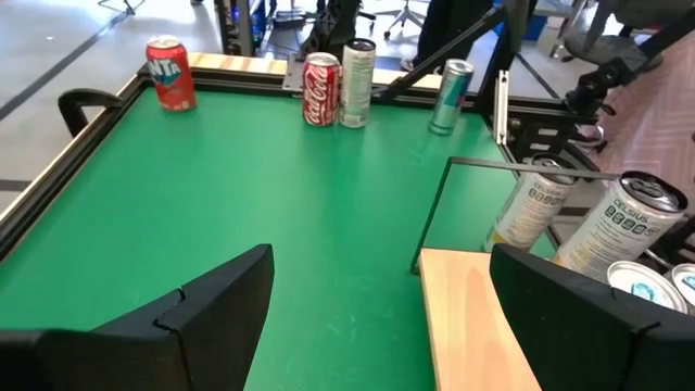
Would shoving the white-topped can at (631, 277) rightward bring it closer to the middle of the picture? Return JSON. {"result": "no"}
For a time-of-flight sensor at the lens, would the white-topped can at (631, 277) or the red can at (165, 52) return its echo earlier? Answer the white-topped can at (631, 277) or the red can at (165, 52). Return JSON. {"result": "the white-topped can"}
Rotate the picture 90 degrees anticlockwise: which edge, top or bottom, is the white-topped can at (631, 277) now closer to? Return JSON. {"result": "top"}
